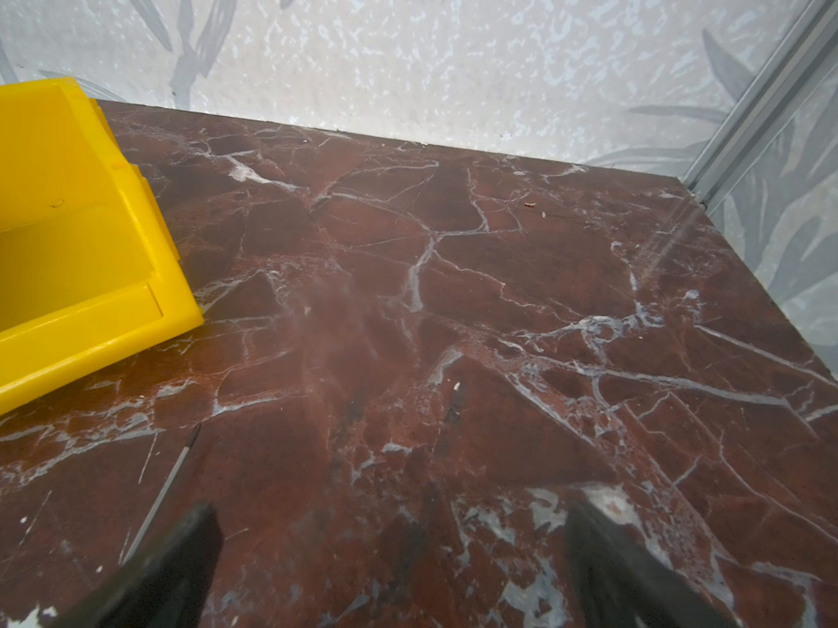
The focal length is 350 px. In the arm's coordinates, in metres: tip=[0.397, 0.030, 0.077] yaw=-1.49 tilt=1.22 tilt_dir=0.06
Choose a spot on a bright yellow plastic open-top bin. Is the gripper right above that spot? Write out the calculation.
Bright yellow plastic open-top bin: at (42, 284)
Spot straight below the gripper: (380, 570)
Offset right in the image ≈ -0.213 m
Offset up in the image ≈ 0.131 m
Image right, in the arm's axes = (cos(yaw), sin(yaw)) = (cos(-1.49), sin(-1.49)) = (0.081, -0.997)
Image up, in the arm's axes = (-sin(yaw), cos(yaw)) = (0.997, 0.081)
Move = offset right × image right + offset up × image up = -0.213 × (0.081, -0.997) + 0.131 × (0.997, 0.081) = (0.113, 0.223) m
New position = tip + move = (0.397, 0.030) + (0.113, 0.223) = (0.510, 0.253) m
Length of the move = √(0.113² + 0.223²) = 0.250 m
Lined up (within 0.02 m)? 0.250 ≥ 0.02, so no
